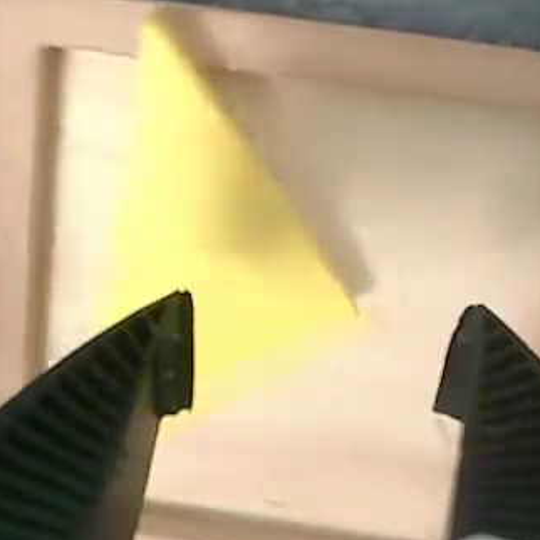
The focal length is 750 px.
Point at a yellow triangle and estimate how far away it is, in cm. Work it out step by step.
Position in the image: (208, 225)
Opposite edges: (116, 267), (264, 168)
Span in pixels = sqrt((264 - 116)^2 + (267 - 168)^2) = 178 px
Actual span ≈ 3.6 cm
Distance = focal length * actual span / span in pixels = 750 * 3.6 / 178 = 15.2 cm
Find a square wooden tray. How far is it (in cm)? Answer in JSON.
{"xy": [458, 173], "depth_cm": 14.4}
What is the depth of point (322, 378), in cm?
15.9
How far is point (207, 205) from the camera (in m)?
0.14
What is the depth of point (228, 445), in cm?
16.6
